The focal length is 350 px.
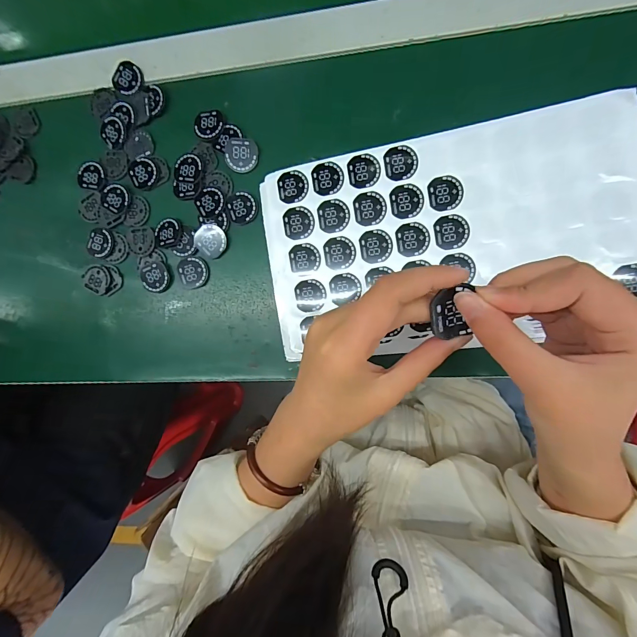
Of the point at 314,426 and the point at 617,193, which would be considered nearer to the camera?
the point at 314,426

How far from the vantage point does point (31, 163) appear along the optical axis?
1.193 ft

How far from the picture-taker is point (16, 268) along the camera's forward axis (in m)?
0.366

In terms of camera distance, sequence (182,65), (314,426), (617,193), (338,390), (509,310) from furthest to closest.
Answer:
(182,65)
(617,193)
(314,426)
(338,390)
(509,310)

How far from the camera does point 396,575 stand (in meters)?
0.199

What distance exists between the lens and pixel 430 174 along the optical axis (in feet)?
0.991

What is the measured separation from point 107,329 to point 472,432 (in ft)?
1.283

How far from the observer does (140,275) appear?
34.8 centimetres

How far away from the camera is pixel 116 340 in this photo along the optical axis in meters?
0.357

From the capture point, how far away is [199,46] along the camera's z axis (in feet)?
1.089

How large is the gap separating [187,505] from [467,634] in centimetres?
22.8

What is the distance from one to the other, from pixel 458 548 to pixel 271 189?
1.057 feet

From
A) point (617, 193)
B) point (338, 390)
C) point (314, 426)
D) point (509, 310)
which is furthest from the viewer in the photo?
point (617, 193)

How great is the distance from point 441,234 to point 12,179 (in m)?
0.446

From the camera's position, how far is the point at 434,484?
0.275 metres

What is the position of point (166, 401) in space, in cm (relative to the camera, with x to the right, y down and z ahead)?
(-28.2, 15.4, 64.2)

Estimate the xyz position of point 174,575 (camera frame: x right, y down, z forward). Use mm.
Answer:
(-112, 200, 269)

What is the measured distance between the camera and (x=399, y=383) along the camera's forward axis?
195mm

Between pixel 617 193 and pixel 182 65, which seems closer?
pixel 617 193

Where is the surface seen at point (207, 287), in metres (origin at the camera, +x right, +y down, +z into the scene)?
(-0.110, -0.031, 0.342)

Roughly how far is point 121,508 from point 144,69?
0.673 m

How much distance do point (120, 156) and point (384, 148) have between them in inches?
10.34
